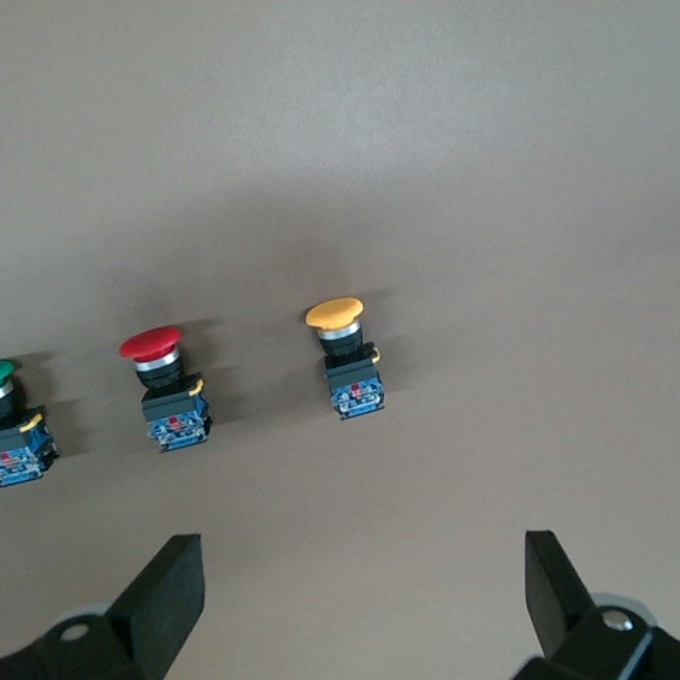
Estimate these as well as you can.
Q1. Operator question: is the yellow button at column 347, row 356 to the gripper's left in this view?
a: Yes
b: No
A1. a: Yes

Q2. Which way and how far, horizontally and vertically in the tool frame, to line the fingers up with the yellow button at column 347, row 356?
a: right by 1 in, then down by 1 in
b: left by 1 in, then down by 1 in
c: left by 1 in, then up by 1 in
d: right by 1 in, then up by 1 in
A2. c: left by 1 in, then up by 1 in

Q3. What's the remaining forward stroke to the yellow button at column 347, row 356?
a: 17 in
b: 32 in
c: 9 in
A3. c: 9 in

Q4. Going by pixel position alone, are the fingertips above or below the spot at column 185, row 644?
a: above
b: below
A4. a: above

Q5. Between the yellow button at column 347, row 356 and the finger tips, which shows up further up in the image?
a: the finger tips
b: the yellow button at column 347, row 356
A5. b: the yellow button at column 347, row 356

